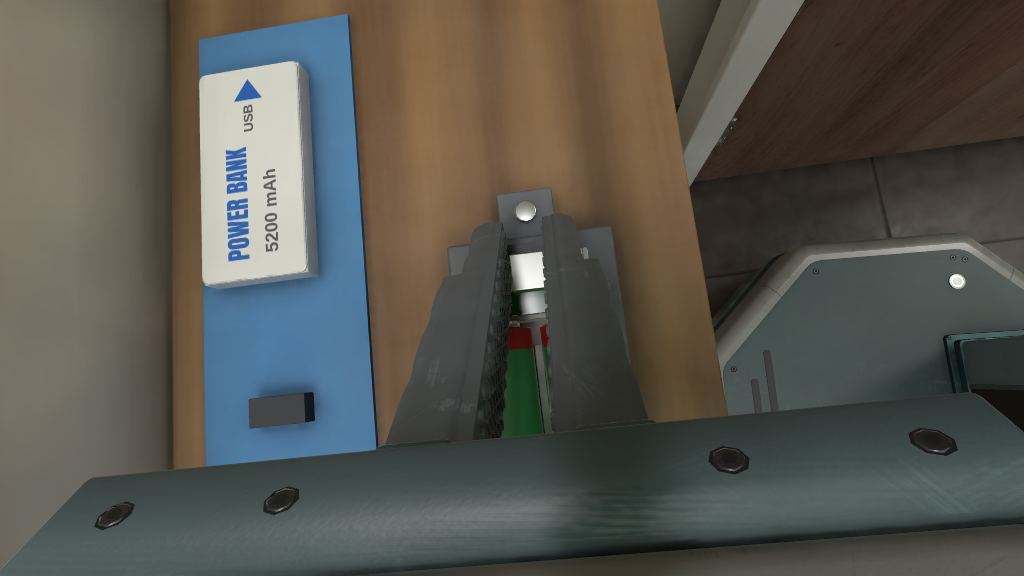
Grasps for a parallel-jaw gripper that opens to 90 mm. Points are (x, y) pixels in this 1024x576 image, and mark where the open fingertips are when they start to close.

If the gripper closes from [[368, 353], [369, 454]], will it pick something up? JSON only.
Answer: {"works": false, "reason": "misses"}

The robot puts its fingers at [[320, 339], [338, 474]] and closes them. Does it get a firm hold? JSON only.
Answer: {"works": false, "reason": "slips"}

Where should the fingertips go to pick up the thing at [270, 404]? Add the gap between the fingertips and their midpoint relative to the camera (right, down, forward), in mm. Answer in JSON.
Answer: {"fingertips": [[286, 367], [286, 452]], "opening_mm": 35, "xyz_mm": [-95, 51, 234]}

